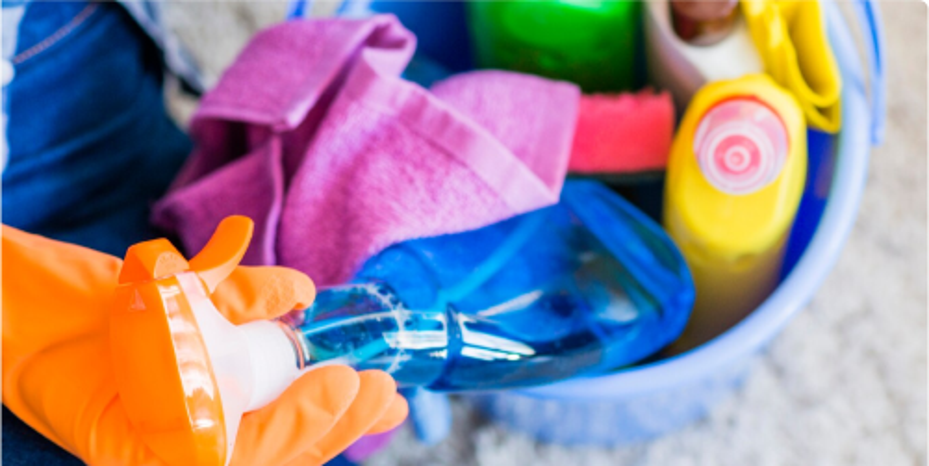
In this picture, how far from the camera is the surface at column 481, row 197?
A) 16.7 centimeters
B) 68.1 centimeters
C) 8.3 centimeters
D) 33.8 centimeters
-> B
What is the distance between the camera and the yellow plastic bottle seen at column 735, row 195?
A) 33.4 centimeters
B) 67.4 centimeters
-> B
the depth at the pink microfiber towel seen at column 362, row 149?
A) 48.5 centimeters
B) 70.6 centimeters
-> B
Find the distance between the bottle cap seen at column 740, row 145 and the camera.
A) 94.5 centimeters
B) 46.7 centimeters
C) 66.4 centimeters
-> C
